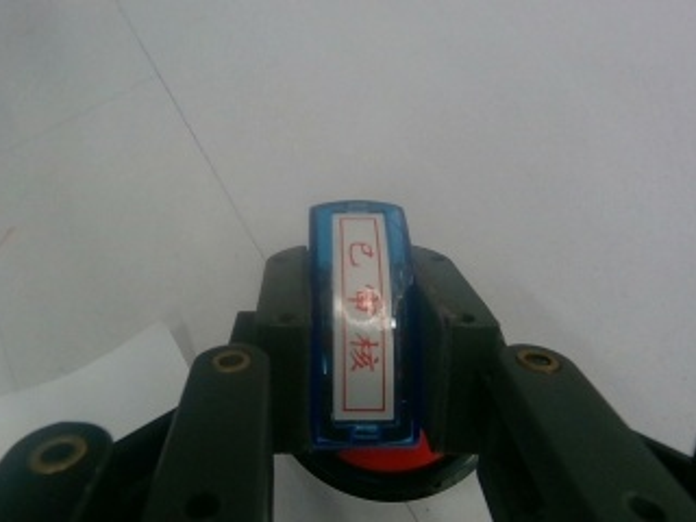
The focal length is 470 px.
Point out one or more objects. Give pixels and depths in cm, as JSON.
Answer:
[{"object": "blue stamp", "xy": [364, 327], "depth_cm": 8.4}]

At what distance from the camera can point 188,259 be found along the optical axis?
16.1 cm

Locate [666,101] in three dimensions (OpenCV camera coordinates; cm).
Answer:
(11.5, -5.8, 17.9)

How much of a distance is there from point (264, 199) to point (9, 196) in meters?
0.10

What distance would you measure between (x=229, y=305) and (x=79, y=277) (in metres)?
0.06

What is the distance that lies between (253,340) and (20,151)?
0.17 metres

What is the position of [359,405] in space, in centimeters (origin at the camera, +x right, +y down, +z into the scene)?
(0.2, 2.5, 8.3)

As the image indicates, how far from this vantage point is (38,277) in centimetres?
16.0

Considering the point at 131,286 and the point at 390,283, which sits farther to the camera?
the point at 131,286

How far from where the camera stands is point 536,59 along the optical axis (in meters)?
0.19

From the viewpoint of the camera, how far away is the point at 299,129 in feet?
0.59

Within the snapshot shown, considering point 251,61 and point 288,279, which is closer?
point 288,279

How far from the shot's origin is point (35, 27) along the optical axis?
0.21 m

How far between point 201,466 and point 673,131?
192mm

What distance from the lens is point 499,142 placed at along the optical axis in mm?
175

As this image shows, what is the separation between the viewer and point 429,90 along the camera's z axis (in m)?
0.18

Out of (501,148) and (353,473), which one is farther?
(501,148)

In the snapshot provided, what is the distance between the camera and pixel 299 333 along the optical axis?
0.07 meters
